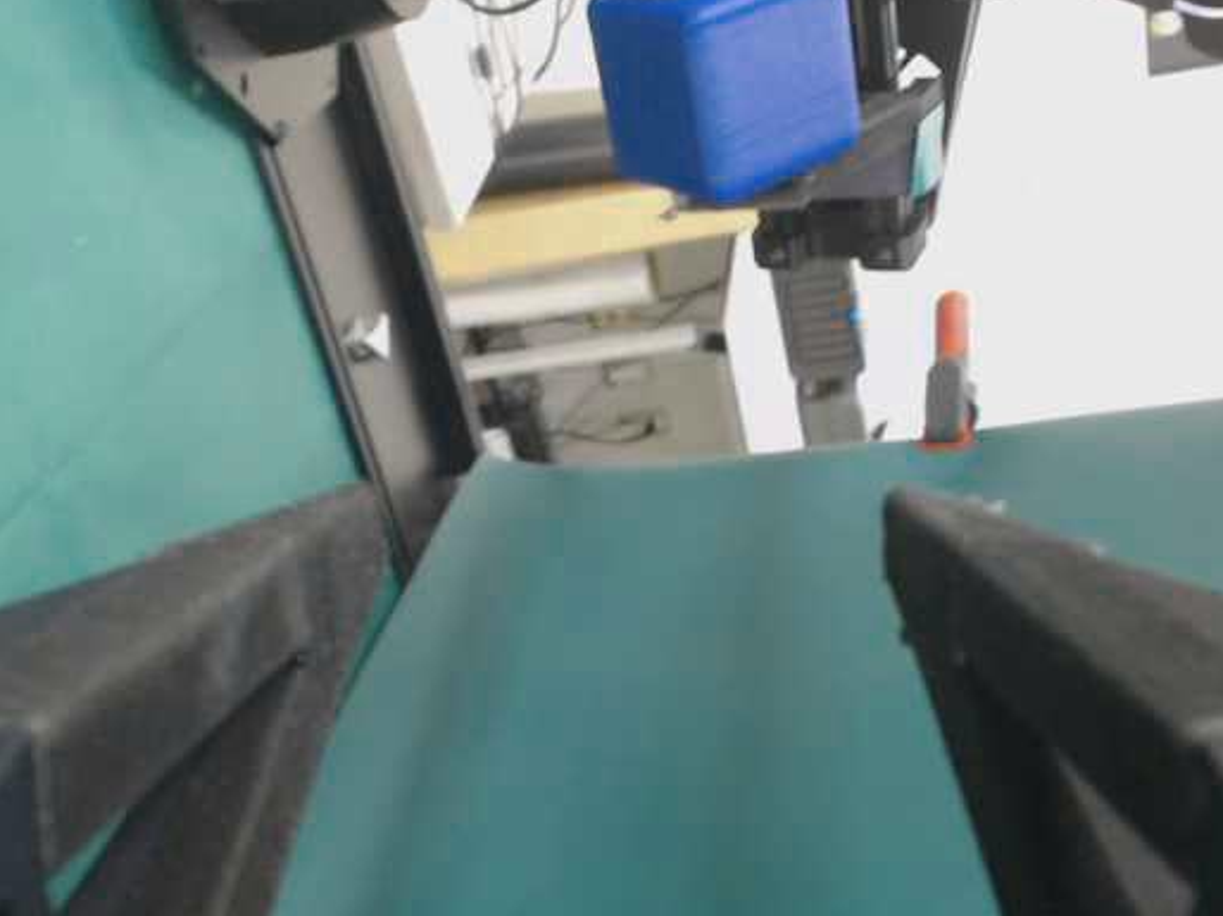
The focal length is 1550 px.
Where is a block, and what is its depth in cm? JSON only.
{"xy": [726, 72], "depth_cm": 30.1}
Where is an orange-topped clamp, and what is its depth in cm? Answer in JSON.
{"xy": [952, 360], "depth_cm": 91.8}
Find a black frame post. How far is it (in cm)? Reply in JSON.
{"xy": [396, 348], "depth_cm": 87.0}
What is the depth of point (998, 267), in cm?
217.5
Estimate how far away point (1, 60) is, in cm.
55.8
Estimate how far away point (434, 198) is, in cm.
105.4
